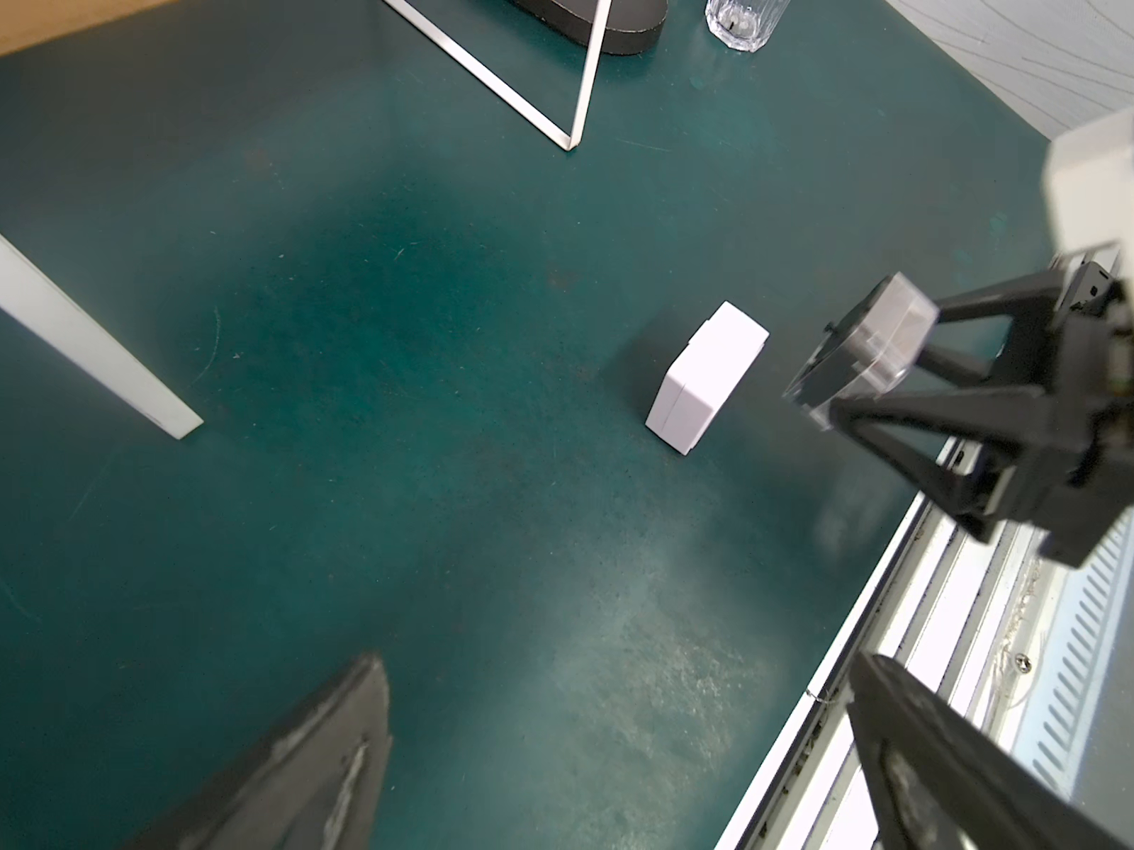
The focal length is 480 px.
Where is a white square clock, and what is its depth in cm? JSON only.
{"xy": [708, 375], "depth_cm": 23.3}
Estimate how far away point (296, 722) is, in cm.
7.8
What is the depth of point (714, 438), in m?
0.29
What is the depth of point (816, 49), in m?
0.49
